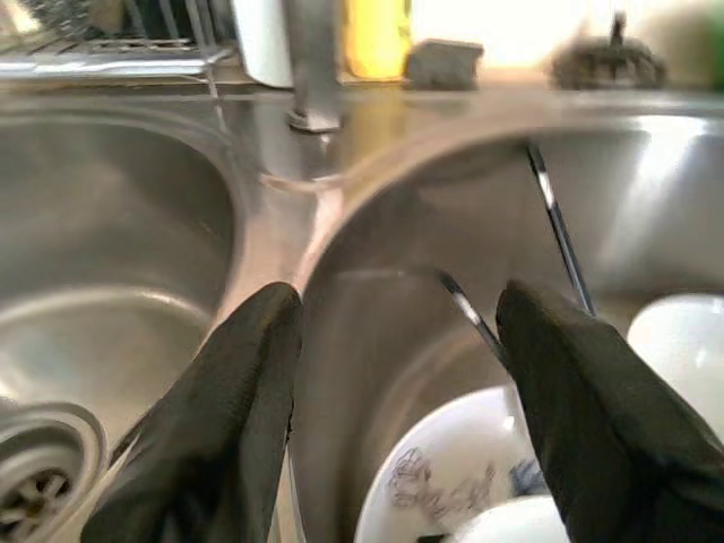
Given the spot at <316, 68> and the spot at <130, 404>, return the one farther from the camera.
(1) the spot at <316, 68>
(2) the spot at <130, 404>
(2)
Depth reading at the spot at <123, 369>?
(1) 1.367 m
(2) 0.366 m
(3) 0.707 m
(2)
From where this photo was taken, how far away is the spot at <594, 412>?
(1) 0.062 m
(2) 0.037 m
(1)
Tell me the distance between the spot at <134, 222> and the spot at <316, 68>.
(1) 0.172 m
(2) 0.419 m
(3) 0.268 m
(1)
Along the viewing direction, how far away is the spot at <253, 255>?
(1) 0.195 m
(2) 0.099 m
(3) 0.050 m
(1)
